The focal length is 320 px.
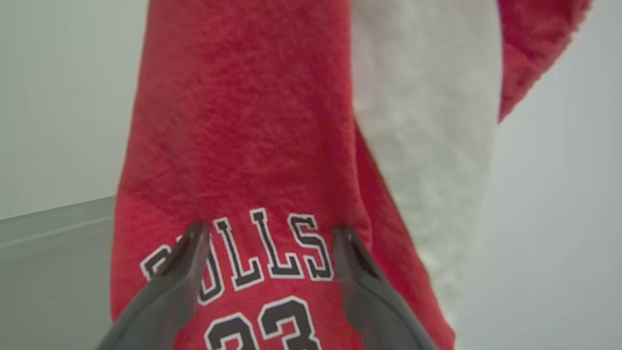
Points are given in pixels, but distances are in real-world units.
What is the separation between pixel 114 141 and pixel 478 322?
89.8 centimetres

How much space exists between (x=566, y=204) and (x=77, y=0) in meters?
0.881

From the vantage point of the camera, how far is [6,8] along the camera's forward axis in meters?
0.435

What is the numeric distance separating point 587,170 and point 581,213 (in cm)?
7.1

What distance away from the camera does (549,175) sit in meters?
0.570

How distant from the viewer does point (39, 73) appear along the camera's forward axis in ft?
1.672

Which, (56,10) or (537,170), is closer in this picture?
(56,10)

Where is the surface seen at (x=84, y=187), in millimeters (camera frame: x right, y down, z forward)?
(-527, 26, 677)

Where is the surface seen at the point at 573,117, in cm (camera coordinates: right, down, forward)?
(41.4, -9.0, 54.1)

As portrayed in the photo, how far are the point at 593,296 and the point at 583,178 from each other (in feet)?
0.662

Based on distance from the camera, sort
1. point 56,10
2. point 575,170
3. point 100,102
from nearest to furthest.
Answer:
point 56,10, point 575,170, point 100,102

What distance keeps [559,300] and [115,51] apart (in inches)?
37.41

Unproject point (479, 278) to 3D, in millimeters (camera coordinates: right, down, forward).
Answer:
(345, 213, 660)

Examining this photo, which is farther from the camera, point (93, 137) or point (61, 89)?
point (93, 137)

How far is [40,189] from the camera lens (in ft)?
2.023

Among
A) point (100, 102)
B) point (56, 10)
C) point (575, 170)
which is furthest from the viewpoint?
point (100, 102)

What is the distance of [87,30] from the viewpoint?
55.3cm

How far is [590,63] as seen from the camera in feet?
1.707

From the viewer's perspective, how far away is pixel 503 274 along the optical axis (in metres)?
0.631

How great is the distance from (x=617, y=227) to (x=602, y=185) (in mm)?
69

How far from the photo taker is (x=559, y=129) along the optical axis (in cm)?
55.5

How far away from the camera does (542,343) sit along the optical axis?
597mm

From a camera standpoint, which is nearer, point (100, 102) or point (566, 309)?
point (566, 309)
